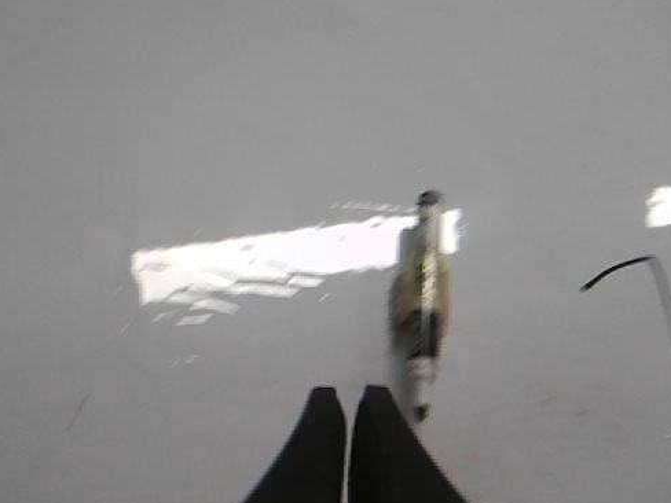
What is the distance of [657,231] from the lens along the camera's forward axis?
439 millimetres

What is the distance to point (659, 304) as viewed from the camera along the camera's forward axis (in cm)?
40.9

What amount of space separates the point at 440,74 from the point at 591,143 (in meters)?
0.115

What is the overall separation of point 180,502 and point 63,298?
4.33 inches

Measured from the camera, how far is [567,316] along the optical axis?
39.1cm

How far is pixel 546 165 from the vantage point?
1.469 ft

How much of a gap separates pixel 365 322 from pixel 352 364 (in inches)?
1.01

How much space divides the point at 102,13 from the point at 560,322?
0.335 m

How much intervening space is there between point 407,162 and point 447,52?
0.367 ft

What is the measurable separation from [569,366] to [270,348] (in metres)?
0.167

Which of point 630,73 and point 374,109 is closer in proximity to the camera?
point 374,109

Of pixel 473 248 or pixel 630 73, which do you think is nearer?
pixel 473 248

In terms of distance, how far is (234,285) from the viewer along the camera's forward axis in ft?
1.151

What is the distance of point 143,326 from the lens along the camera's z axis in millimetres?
328

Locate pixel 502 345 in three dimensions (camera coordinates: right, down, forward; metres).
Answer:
(0.092, 0.052, 0.372)

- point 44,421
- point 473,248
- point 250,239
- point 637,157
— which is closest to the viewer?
point 44,421

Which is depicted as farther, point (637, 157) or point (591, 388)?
point (637, 157)

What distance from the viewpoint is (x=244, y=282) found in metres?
0.352

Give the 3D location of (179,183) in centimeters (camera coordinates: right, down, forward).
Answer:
(-8.6, -3.8, 37.5)

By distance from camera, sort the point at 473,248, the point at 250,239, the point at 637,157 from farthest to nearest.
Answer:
the point at 637,157 > the point at 473,248 > the point at 250,239

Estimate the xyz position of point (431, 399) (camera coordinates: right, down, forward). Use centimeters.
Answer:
(4.9, 7.5, 34.5)

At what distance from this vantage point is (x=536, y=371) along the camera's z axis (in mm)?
369

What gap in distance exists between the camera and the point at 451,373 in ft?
1.171
